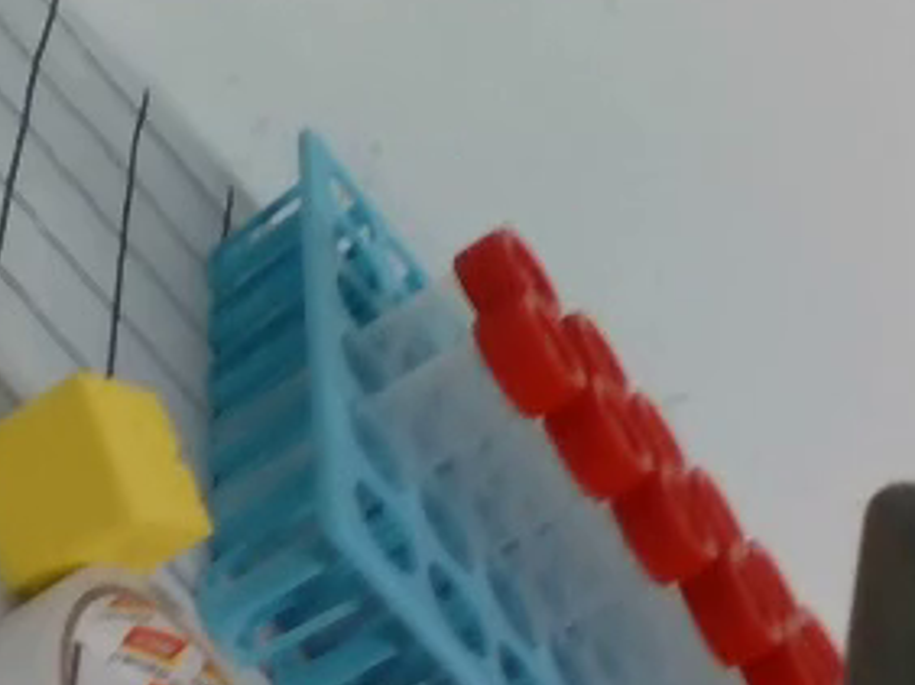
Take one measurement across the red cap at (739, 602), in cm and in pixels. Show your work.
Actual size: about 2.5 cm
Opposite edges: (718, 566), (768, 650)
Apparent size = sqrt((768 - 718)^2 + (650 - 566)^2) = 98 px
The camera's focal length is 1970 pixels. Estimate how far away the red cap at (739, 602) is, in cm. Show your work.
Depth = focal length * actual size / apparent size = 1970 * 2.5 / 98 = 50.3 cm
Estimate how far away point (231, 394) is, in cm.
57.0
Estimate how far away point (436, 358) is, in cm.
50.7
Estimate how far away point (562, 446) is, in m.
0.510
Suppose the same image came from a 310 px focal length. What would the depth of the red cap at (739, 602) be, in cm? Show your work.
Depth = focal length * actual size / apparent size = 310 * 2.5 / 98 = 7.9 cm
